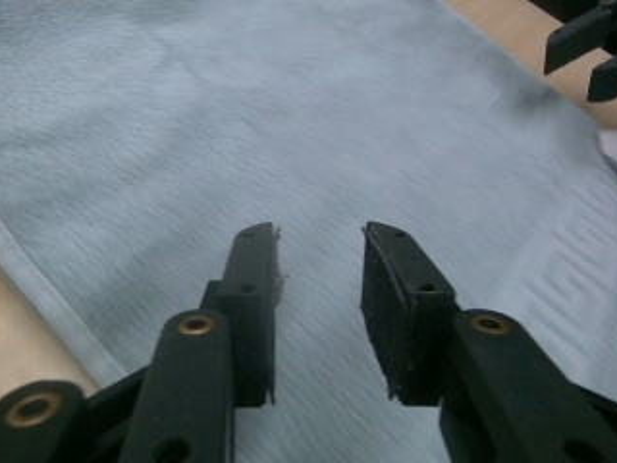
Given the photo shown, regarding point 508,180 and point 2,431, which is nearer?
point 2,431

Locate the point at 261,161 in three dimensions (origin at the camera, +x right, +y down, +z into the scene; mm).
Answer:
(-21, -31, 182)

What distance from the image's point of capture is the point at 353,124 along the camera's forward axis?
0.22 metres

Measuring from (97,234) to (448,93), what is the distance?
0.23 m

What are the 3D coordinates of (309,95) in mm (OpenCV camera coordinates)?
(0, -72, 222)

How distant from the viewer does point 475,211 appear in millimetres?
219

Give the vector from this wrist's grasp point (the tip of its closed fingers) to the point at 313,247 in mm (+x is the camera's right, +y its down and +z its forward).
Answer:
(0, -1, 53)

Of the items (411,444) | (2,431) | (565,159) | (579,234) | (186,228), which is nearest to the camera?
(2,431)

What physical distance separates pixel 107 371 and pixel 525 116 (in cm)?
30.5

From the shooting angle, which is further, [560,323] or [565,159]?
[565,159]

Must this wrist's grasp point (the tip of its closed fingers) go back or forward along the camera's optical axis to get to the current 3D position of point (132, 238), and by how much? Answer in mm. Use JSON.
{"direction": "forward", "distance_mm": 24}

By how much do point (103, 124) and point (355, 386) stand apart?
0.445 feet

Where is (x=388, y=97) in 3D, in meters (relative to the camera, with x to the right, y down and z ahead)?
(0.046, -0.078, 0.248)

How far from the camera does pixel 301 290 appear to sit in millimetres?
150

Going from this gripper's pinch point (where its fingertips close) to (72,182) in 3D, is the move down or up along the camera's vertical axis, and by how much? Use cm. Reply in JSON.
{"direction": "up", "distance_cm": 2.5}

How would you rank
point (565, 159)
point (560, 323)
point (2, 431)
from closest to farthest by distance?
1. point (2, 431)
2. point (560, 323)
3. point (565, 159)

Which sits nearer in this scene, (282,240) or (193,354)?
(193,354)

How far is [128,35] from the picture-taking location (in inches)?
7.66

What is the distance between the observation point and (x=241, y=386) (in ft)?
0.25

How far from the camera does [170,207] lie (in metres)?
0.15

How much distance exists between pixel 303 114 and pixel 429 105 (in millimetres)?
92

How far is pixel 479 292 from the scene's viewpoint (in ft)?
0.62

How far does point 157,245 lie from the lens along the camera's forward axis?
0.460 feet

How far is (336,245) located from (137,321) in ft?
0.27

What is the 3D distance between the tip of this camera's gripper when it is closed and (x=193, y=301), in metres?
0.04

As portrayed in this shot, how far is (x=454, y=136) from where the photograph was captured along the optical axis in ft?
0.82

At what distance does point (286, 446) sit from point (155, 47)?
184 millimetres
